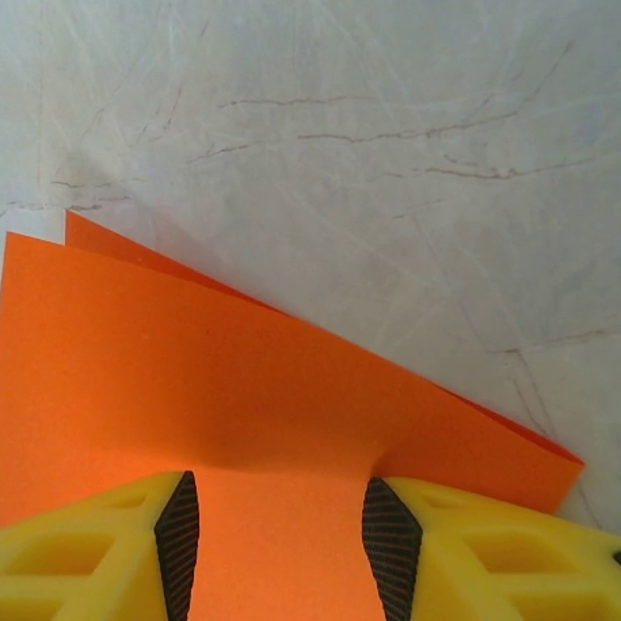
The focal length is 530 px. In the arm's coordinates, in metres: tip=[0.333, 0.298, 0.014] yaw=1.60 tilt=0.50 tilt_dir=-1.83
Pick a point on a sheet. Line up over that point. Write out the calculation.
Sheet: at (193, 378)
Going straight down, the gripper lands at: (299, 483)
Error right in the picture: about -0.022 m
Error up in the picture: about 0.017 m
Picture right, in the arm's axes = (cos(yaw), sin(yaw)) = (cos(1.60), sin(1.60)) = (-0.029, 1.000)
Picture up, in the arm's axes = (-sin(yaw), cos(yaw)) = (-1.000, -0.029)
Move = error right * picture right + error up * picture up = -0.022 * (-0.029, 1.000) + 0.017 * (-1.000, -0.029) = (-0.016, -0.022) m
Target = tip + move = (0.333, 0.298) + (-0.016, -0.022) = (0.317, 0.276) m
Length of the move = sqrt((-0.016)^2 + (-0.022)^2) = 0.027 m
Lined up to begin with (within 0.02 m)? 0.027 >= 0.02, so no
